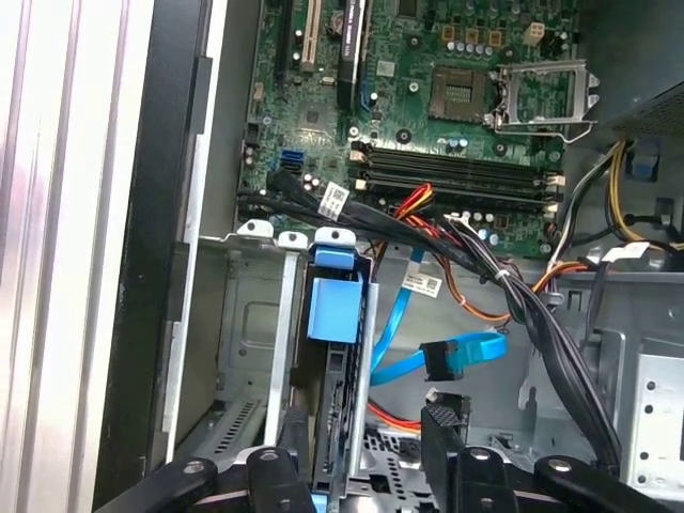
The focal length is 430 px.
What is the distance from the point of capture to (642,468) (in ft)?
0.587

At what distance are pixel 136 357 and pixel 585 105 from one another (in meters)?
0.327

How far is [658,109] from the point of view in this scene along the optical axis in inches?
10.26

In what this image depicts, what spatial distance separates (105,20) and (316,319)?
1.071ft

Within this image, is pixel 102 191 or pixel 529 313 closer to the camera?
pixel 529 313

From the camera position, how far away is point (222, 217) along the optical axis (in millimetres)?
288

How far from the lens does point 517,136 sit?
32.7 centimetres

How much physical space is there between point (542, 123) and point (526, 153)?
2.6 centimetres

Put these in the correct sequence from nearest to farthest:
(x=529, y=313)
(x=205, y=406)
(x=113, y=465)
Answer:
(x=113, y=465) < (x=529, y=313) < (x=205, y=406)

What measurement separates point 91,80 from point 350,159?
0.732 feet

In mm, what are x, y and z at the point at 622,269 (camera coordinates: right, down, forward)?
(162, 5, 241)

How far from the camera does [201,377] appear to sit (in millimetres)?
275

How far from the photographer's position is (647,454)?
0.179 meters

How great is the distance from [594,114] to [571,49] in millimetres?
64

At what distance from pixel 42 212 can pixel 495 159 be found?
0.362 m

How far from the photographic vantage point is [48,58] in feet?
1.110

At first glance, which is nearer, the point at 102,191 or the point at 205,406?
the point at 205,406

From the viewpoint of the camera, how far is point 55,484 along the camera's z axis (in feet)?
1.096

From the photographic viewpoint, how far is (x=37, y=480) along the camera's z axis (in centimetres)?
33.4

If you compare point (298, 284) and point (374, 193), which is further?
point (374, 193)

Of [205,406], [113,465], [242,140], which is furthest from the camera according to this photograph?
[242,140]

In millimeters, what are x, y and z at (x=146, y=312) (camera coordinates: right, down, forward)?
(-75, 20, 164)

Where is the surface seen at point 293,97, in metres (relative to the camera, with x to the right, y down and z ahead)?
(-0.035, -0.125, 0.324)
